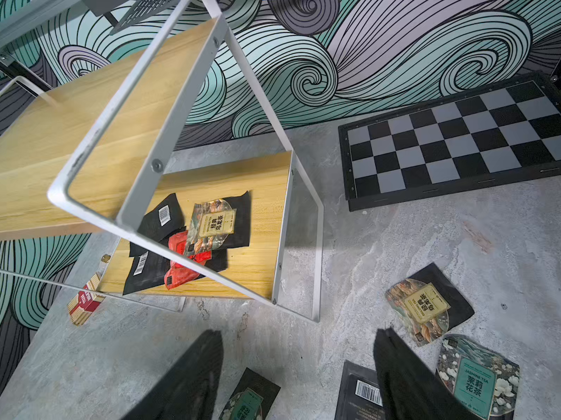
the spot at 156,212 depth value: 38.5 cm
the spot at 194,371/the spot at 116,305 farther from lens: The spot at 116,305
the spot at 456,80 observed depth: 49.0 cm
deeper of the spot at 385,209 and the spot at 503,361: The spot at 385,209
